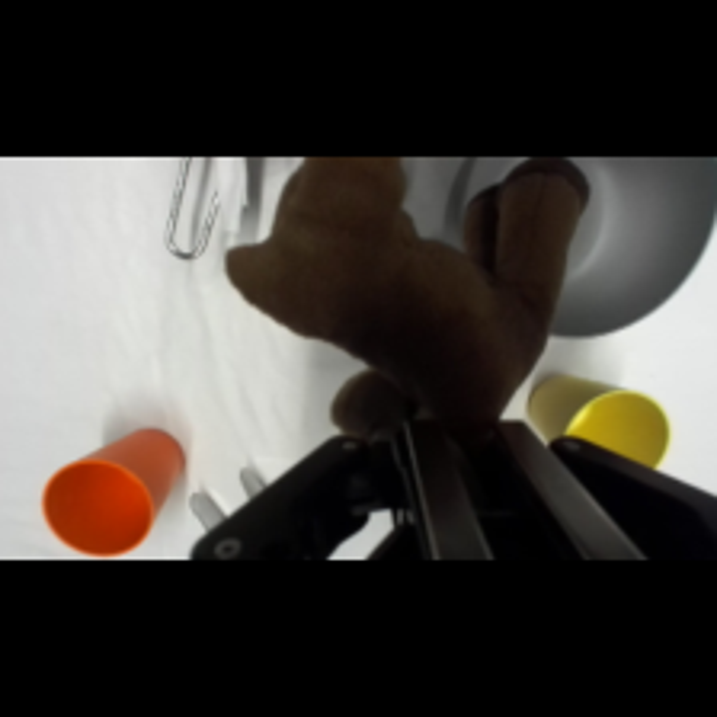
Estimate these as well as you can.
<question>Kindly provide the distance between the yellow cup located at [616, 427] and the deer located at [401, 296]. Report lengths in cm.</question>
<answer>29.9</answer>
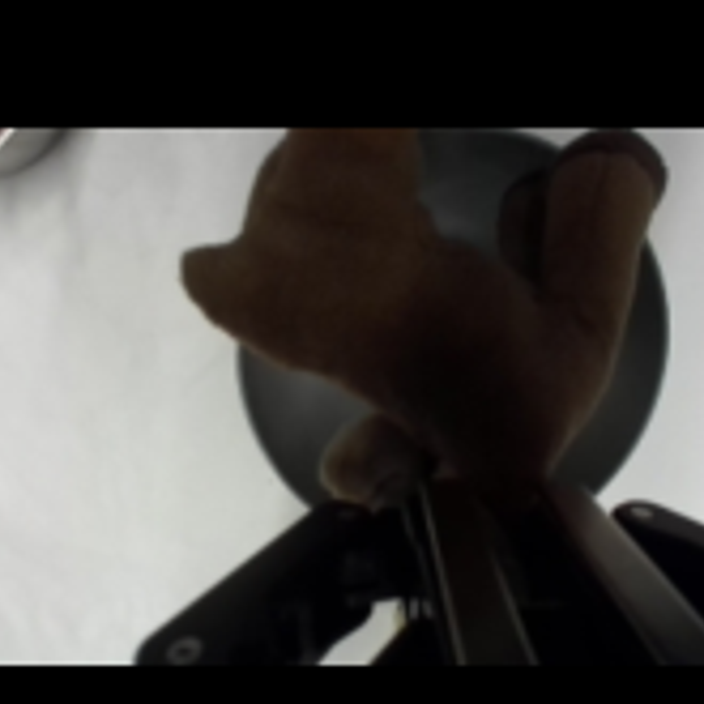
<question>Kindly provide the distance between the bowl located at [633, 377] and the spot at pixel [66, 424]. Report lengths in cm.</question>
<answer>27.5</answer>
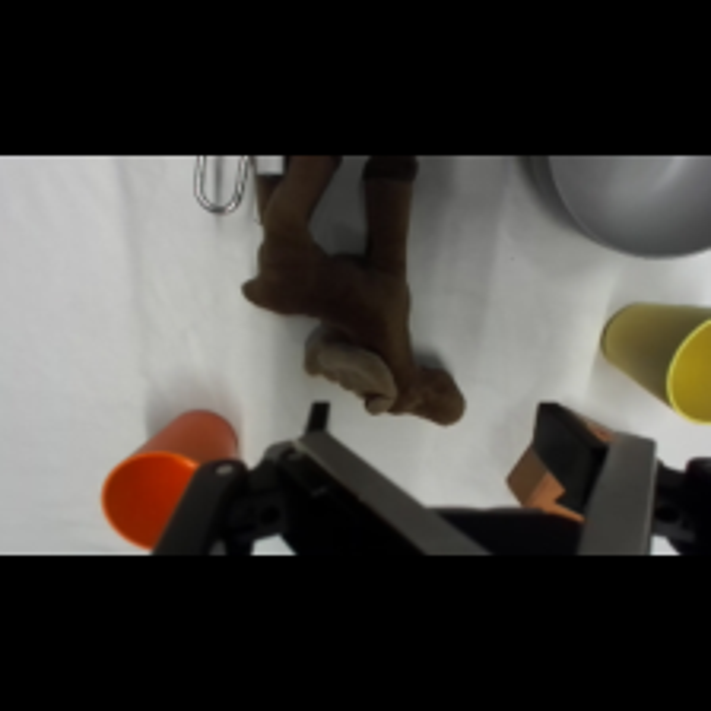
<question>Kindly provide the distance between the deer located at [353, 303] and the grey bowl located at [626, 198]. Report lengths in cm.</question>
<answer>22.1</answer>
